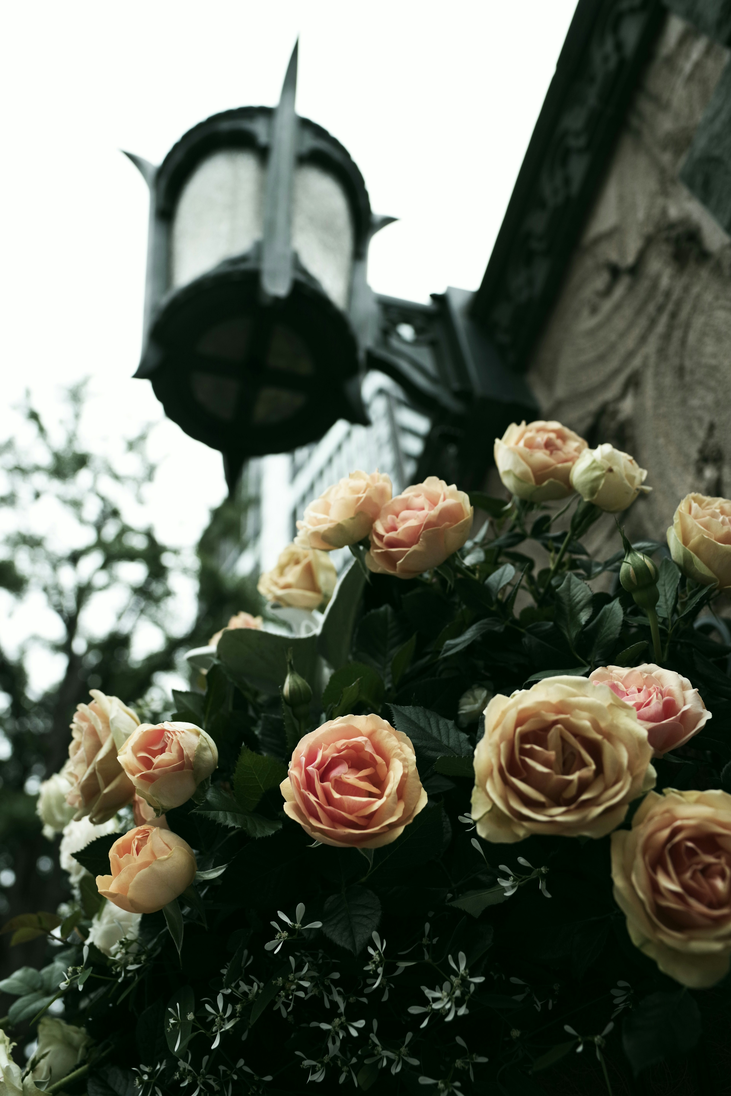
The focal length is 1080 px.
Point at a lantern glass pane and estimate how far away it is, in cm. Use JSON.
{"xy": [323, 230], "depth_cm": 121.4}
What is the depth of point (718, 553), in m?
0.67
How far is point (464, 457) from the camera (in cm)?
124.3
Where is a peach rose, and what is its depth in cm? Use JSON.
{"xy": [558, 762], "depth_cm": 54.7}
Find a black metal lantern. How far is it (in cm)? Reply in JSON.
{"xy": [297, 303], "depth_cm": 111.5}
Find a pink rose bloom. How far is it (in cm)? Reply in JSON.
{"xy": [354, 783], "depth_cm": 57.1}
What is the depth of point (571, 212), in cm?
117.2
